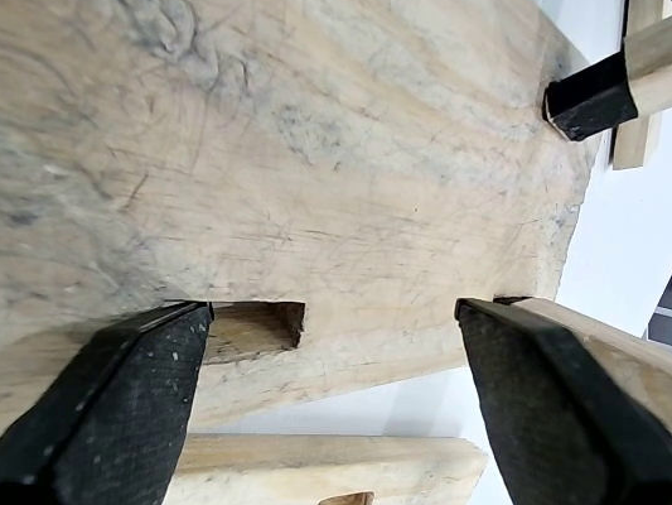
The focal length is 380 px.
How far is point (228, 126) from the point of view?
87mm

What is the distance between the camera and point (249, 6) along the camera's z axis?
84mm

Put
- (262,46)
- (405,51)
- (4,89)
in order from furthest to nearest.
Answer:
(405,51) → (262,46) → (4,89)

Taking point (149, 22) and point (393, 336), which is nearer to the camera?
point (149, 22)

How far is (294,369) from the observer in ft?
0.363

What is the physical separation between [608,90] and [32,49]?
194 mm

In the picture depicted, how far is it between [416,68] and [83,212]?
0.306 feet

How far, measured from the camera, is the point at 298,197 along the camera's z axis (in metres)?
0.100

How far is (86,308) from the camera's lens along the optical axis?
0.254ft

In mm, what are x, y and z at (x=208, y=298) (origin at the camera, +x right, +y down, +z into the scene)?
(-31, 11, 93)

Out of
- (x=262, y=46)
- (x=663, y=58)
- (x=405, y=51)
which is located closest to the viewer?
(x=262, y=46)

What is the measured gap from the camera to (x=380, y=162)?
0.113 metres

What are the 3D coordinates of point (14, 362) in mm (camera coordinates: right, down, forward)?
(-61, 21, 72)

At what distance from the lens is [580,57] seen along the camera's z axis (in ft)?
0.631

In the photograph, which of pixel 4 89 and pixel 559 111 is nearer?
pixel 4 89

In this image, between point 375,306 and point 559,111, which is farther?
point 559,111

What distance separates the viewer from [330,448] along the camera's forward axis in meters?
0.137

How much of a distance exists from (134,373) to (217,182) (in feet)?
0.145

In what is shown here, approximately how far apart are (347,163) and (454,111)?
1.84 inches

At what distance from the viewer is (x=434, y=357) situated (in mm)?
152

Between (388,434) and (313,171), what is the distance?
12.6 cm

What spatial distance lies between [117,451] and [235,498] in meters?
0.061

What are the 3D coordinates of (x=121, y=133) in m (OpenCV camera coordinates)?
(-0.041, -0.023, 0.076)
